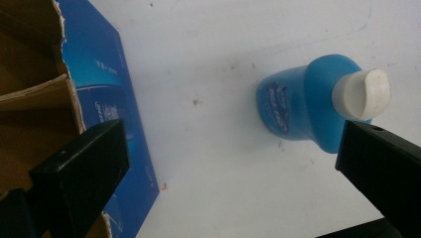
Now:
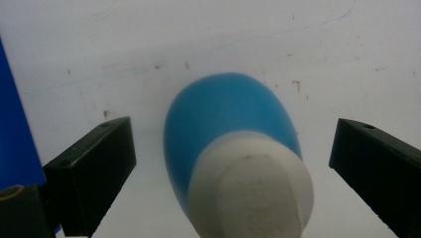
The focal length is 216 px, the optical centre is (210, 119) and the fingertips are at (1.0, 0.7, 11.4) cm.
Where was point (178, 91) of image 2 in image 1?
[247, 84]
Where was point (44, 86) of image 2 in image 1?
[151, 84]
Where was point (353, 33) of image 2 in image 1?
[369, 40]
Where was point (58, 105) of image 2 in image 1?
[160, 97]
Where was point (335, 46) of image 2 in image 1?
[357, 49]
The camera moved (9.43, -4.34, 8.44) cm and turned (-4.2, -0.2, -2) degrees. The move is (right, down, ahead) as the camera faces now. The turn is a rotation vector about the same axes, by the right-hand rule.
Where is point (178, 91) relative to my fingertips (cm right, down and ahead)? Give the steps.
Same point in image 1: (247, 84)
Lens distortion: small
Without the rotation = (247, 84) rotated by (4.2, 0.2, 2) degrees = (250, 69)
Parallax in x = 250 − 178 = 72 px
Pixels from centre = 250 − 210 = 40 px
Depth = (focal length × move right − pixels from centre × move ahead) ÷ parallax = (216 × 9.43 − 40 × 8.44) ÷ 72 = (2036.88 − 337.6) ÷ 72 = 1699.28 ÷ 72 = 23.6 cm
Right of the camera = (x − centre x) × depth ÷ focal length = (178 − 210) × 23.6 ÷ 216 = -3.5 cm
Down from the camera = (y − centre y) × depth ÷ focal length = (91 − 119) × 23.6 ÷ 216 = -3.1 cm
From the fingertips = (right, down, depth) − fingertips = (-3.5, -3.1, 23.6) − (1.0, 0.7, 11.4) = (-4.5, -3.8, 12.2) cm
Between the fingers? no
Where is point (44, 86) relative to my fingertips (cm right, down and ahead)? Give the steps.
Same point in image 1: (151, 84)
Lens distortion: small
Without the rotation = (151, 84) rotated by (4.2, 0.2, 2) degrees = (152, 66)
Parallax in x = 152 − 44 = 108 px
Pixels from centre = 152 − 210 = -58 px
Depth = (focal length × move right − pixels from centre × move ahead) ÷ parallax = (216 × 9.43 − (-58) × 8.44) ÷ 108 = (2036.88 − (-489.52)) ÷ 108 = 2526.4 ÷ 108 = 23.4 cm
Right of the camera ≈ -18.2 cm
Down from the camera ≈ -3.6 cm
From the fingertips = (right, down, depth) − fingertips = (-18.2, -3.6, 23.4) − (1.0, 0.7, 11.4) = (-19.2, -4.3, 12.0) cm
Between the fingers? no
